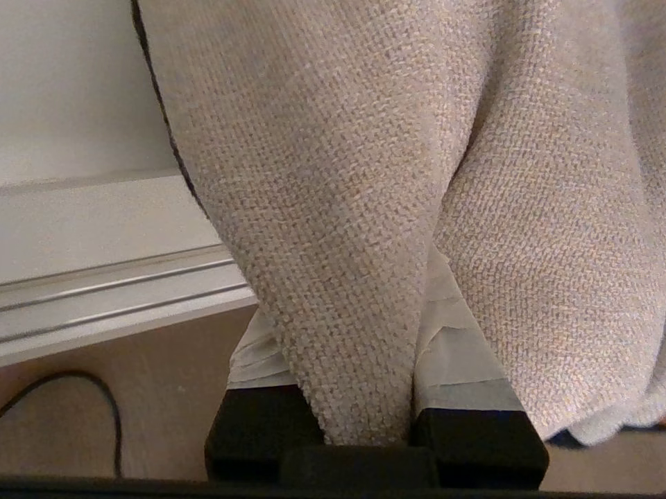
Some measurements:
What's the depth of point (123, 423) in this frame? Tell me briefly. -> The depth of point (123, 423) is 647 millimetres.
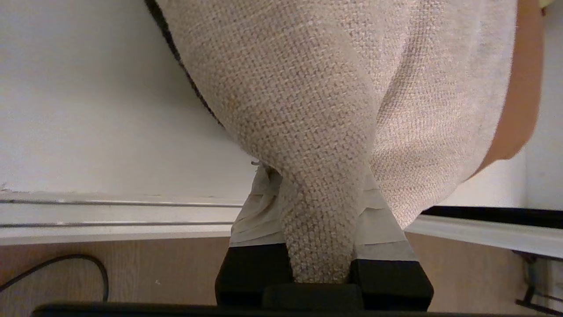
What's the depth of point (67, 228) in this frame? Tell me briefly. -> The depth of point (67, 228) is 505 millimetres.
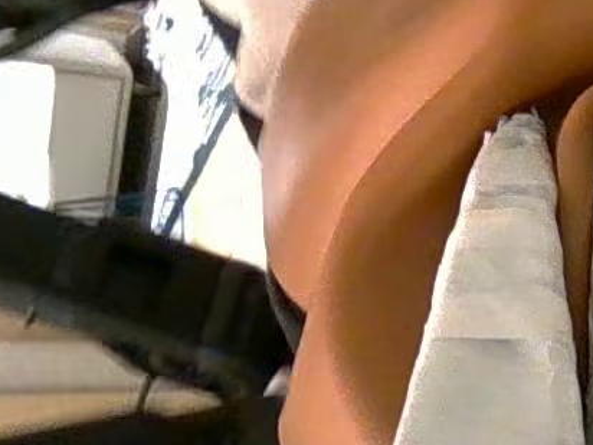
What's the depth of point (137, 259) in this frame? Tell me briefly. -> The depth of point (137, 259) is 647 millimetres.
